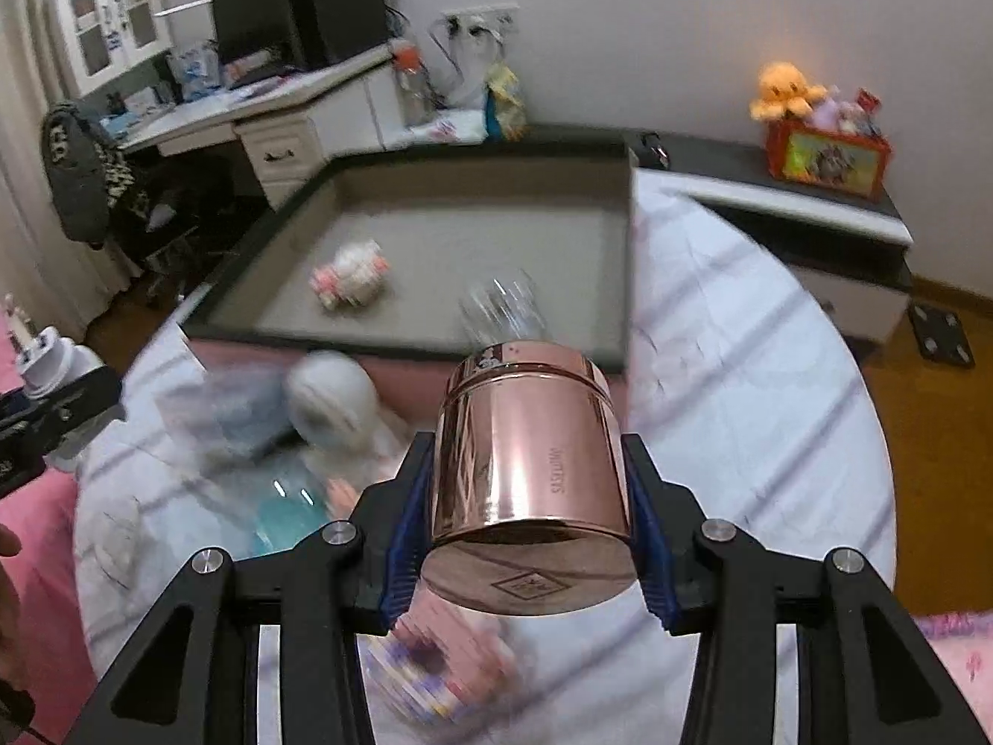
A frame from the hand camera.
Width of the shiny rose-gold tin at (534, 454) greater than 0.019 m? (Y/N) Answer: Y
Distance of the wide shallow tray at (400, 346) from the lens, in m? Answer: 0.202 m
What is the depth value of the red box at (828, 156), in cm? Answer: 89.4 cm
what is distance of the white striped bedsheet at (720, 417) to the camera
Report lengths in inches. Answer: 8.6 in
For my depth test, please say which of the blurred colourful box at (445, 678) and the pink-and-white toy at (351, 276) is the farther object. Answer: the pink-and-white toy
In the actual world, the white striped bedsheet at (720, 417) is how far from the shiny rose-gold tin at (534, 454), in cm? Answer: 16.7 cm
